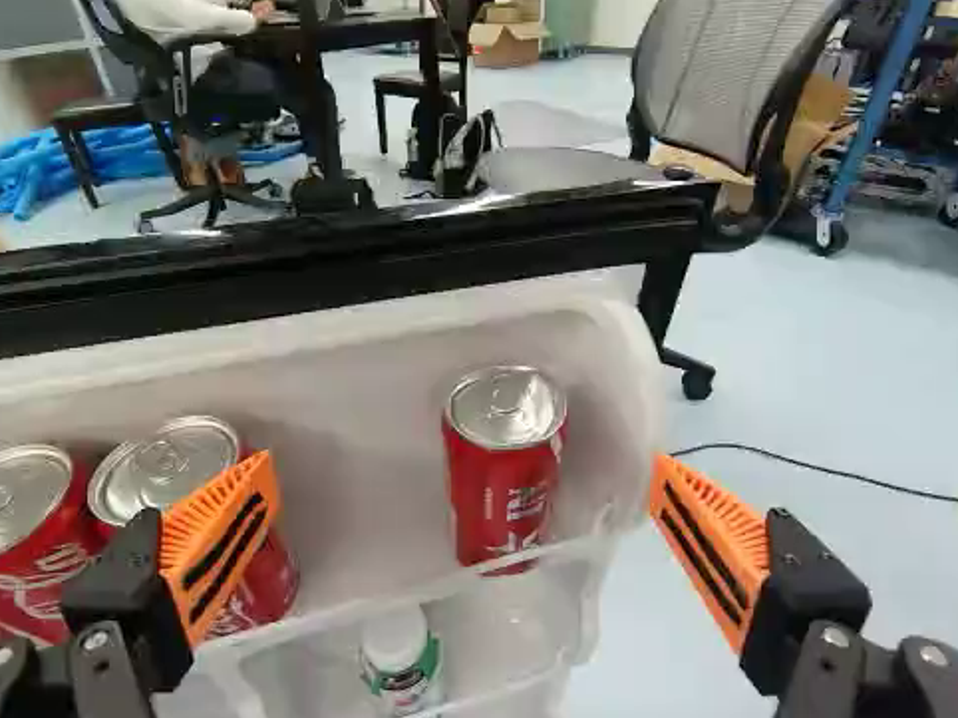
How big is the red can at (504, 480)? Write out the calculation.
Physical size: about 9.2 cm
Opposite edges: (504, 366), (504, 555)
Size in pixels = 555 - 366 = 189 px
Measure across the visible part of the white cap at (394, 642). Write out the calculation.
Physical size: about 3.9 cm
Opposite edges: (365, 652), (427, 631)
Size in pixels = sqrt((427 - 365)^2 + (652 - 631)^2) = 65 px
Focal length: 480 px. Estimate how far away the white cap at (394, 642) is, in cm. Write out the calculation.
Depth = focal length * physical size / size in pixels = 480 * 3.9 / 65 = 28.8 cm
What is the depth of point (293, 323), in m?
0.19
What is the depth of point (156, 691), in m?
0.11
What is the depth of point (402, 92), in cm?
273.8
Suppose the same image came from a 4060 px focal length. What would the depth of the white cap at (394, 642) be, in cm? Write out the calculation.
Depth = focal length * physical size / size in pixels = 4060 * 3.9 / 65 = 243.6 cm
